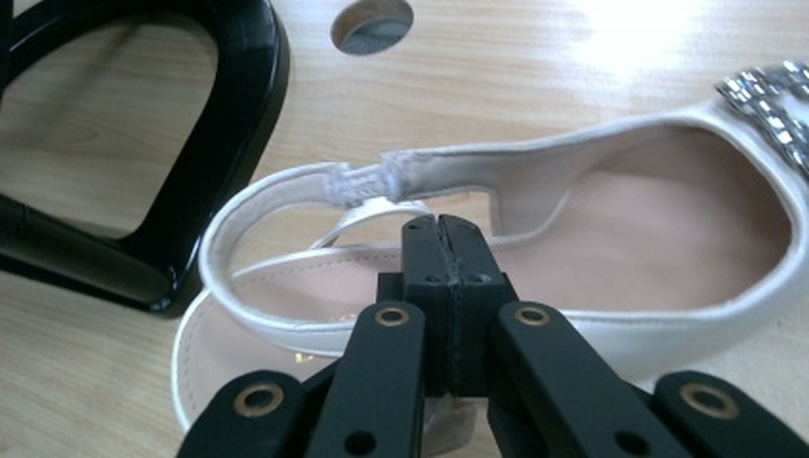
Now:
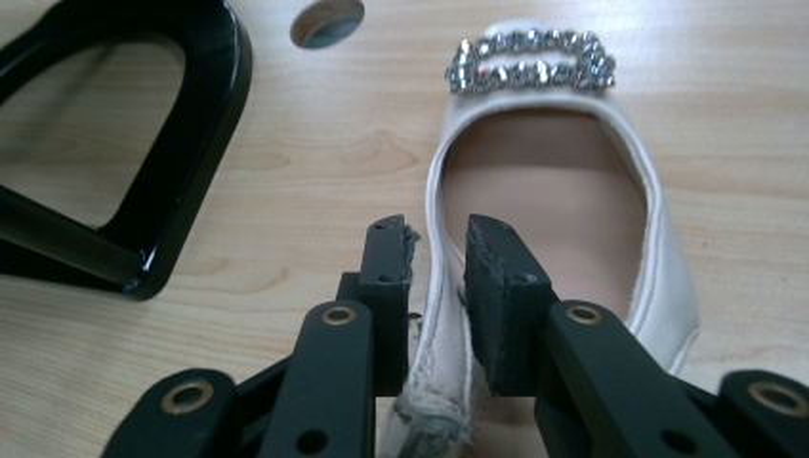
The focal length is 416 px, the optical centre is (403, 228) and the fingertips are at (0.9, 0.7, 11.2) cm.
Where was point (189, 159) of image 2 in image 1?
[223, 168]
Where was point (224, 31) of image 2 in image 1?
[261, 26]
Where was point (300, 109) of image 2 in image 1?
[341, 122]
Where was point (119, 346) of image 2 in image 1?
[144, 367]
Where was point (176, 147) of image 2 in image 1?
[209, 154]
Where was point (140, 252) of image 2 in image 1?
[170, 270]
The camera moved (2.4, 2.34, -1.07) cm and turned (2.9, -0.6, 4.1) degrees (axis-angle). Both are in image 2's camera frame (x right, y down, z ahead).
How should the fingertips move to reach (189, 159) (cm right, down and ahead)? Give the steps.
Same point in image 1: (223, 168)
Lens distortion: small
With the camera's turn undone = (223, 168) rotated by (-2.9, 0.6, -4.1) degrees = (226, 202)
Disparity in y = 202 - 159 = 43 px
Pixels from centre = 202 - 228 = -26 px
Depth = (focal length * move down - pixels from centre * move ahead) / disparity = (416 * 2.34 - (-26) * (-1.07)) / 43 = (973.44 - 27.82) / 43 = 945.62 / 43 = 22.0 cm
Right of the camera = (x - centre x) * depth / focal length = (189 - 403) * 22.0 / 416 = -11.3 cm
Down from the camera = (y - centre y) * depth / focal length = (159 - 228) * 22.0 / 416 = -3.6 cm
Offset = (right, down, depth) - fingertips = (-11.3, -3.6, 22.0) - (0.9, 0.7, 11.2) = (-12.2, -4.3, 10.8) cm
Between the fingers? no
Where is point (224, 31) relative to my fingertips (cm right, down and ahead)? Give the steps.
Same point in image 1: (261, 26)
Lens distortion: small
With the camera's turn undone = (261, 26) rotated by (-2.9, 0.6, -4.1) degrees = (256, 62)
Disparity in x = 256 - 224 = 32 px
Pixels from centre = 256 - 403 = -147 px
Depth = (focal length * move right - pixels from centre * move ahead) / disparity = (416 * 2.4 - (-147) * (-1.07)) / 32 = (998.4 - 157.29) / 32 = 841.11 / 32 = 26.3 cm
Right of the camera ≈ -11.4 cm
Down from the camera ≈ -12.6 cm
Offset = (right, down, depth) - fingertips = (-11.4, -12.6, 26.3) - (0.9, 0.7, 11.2) = (-12.3, -13.3, 15.1) cm
Between the fingers? no
